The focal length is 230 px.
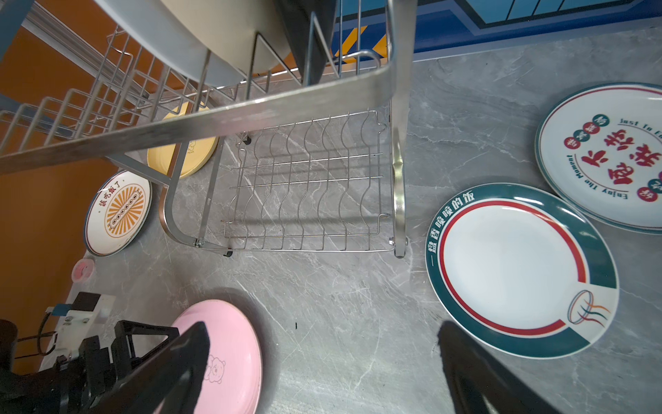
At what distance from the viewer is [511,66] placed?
0.398 metres

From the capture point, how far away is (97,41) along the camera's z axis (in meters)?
0.572

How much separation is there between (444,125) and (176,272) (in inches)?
22.27

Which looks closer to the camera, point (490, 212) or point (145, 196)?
point (490, 212)

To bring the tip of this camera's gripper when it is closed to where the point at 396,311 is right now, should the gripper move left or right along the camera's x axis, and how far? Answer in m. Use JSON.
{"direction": "right", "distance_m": 0.106}

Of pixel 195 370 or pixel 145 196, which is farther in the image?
pixel 145 196

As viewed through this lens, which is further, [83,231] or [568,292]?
[83,231]

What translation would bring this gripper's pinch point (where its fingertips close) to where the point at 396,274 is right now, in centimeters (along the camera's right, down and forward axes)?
(11.1, 5.4, 25.3)

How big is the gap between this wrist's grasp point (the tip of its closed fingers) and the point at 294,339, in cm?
30.9

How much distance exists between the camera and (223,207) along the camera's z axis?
1.575 feet

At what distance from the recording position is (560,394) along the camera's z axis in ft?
0.860

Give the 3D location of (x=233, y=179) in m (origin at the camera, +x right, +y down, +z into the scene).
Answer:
(-0.191, -0.043, 0.495)

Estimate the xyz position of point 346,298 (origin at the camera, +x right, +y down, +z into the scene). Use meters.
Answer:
(0.035, 0.141, 0.358)

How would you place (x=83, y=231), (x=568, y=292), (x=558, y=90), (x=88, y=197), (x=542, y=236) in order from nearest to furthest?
1. (x=568, y=292)
2. (x=542, y=236)
3. (x=558, y=90)
4. (x=83, y=231)
5. (x=88, y=197)

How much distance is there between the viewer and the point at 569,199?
1.008ft

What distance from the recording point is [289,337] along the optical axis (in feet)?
1.193

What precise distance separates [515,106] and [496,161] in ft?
0.325

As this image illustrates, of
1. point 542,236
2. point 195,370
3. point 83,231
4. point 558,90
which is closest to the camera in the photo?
point 195,370

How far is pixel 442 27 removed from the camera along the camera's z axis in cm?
43.9

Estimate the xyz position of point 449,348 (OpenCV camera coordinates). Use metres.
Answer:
(0.047, 0.052, 0.087)

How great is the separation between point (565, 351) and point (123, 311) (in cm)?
70.7

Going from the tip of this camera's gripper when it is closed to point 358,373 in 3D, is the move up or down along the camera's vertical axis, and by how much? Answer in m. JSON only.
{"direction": "down", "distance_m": 0.175}

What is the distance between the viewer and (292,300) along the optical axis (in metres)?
0.380

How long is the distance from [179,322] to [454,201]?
506mm

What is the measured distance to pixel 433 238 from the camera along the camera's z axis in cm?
33.0

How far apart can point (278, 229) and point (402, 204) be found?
0.844 feet
